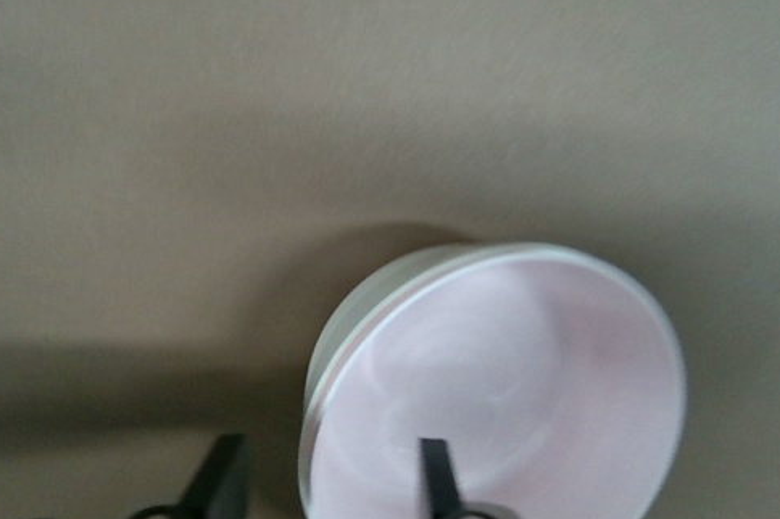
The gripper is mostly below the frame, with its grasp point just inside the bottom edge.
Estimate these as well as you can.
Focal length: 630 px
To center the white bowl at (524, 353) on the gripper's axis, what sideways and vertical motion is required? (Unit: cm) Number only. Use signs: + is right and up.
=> 6.2, 2.6
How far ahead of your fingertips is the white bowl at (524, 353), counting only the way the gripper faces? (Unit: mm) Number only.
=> 50
